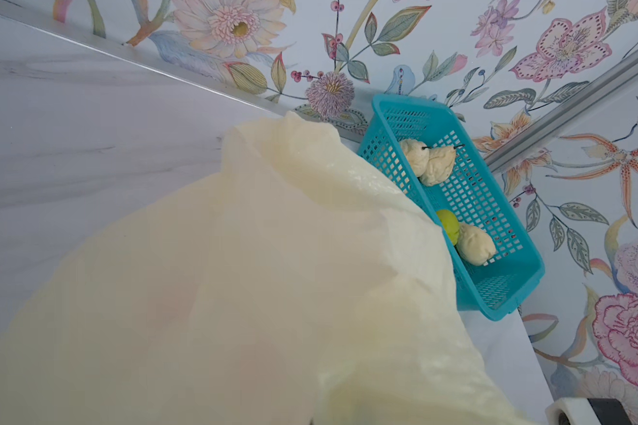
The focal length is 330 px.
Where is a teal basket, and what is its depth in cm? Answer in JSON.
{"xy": [408, 117], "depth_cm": 59.2}
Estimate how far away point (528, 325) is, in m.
0.71
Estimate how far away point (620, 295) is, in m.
0.59
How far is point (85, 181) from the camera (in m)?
0.31
